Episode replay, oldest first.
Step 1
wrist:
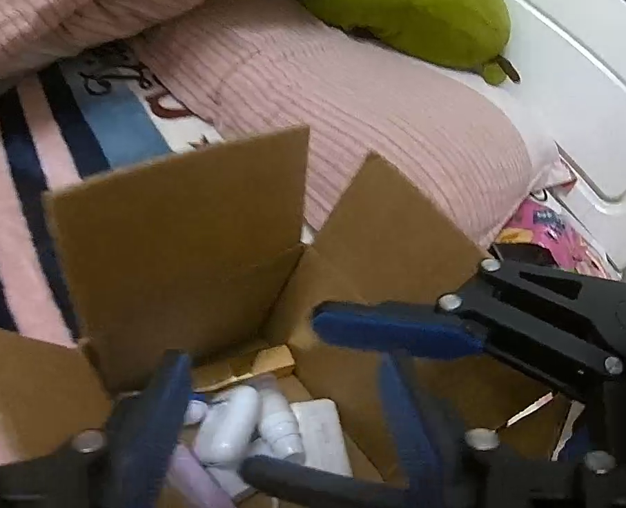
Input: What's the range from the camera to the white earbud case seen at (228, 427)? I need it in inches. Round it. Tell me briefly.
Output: About 9 inches.
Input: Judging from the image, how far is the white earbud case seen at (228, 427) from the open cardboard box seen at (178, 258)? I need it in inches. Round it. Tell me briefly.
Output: Somewhere around 4 inches.
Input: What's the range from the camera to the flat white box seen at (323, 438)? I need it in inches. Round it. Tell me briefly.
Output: Somewhere near 10 inches.
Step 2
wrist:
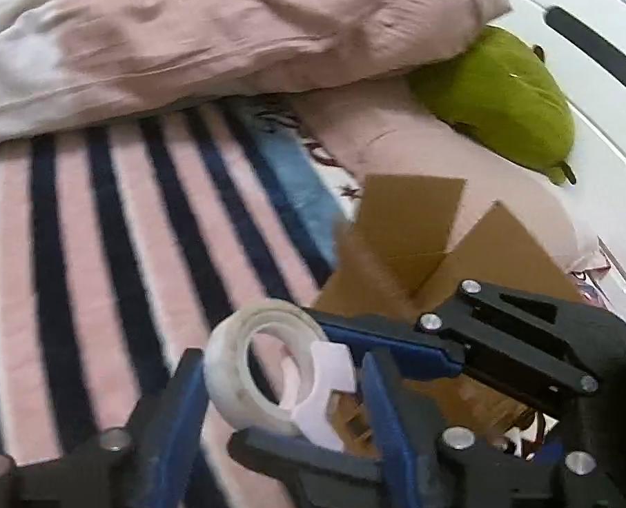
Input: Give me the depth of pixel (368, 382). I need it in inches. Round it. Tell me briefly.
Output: It's roughly 5 inches from the lens.
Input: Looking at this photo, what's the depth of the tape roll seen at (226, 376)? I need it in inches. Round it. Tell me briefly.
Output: 4 inches from the camera.
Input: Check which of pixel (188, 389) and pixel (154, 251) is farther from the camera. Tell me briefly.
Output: My answer is pixel (154, 251).
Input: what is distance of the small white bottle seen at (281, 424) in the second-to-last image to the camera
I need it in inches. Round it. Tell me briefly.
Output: Somewhere near 9 inches.
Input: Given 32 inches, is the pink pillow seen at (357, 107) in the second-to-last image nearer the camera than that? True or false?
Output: True
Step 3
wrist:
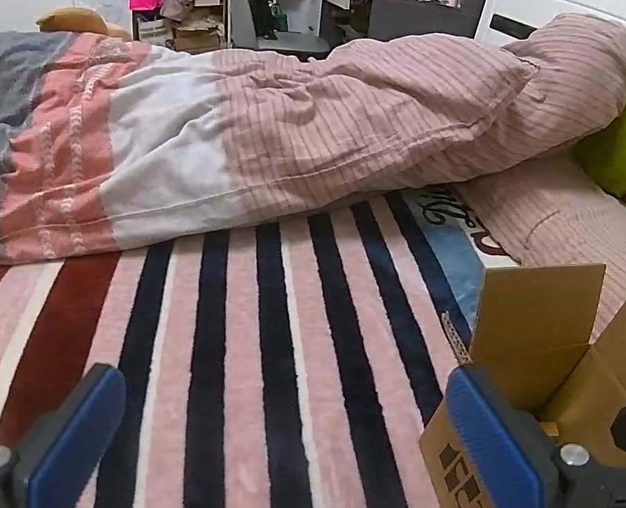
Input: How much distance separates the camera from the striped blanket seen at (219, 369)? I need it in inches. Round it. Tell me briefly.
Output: Roughly 15 inches from the viewpoint.
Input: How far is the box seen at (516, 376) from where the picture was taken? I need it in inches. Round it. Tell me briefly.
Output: It's 12 inches away.
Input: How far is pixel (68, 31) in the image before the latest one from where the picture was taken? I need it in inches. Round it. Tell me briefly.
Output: Approximately 14 inches.
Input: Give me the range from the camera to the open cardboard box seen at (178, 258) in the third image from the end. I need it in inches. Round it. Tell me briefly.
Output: It's roughly 7 inches from the lens.
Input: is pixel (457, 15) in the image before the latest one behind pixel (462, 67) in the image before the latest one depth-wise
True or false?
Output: False
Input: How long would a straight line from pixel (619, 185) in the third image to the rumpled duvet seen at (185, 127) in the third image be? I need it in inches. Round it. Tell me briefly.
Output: 27 inches or so.
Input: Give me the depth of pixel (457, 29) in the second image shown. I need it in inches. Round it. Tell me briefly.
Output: I'd estimate 23 inches.
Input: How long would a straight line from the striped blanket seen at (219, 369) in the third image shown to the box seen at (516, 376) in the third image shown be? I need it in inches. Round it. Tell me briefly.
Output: Best guess: 10 inches.
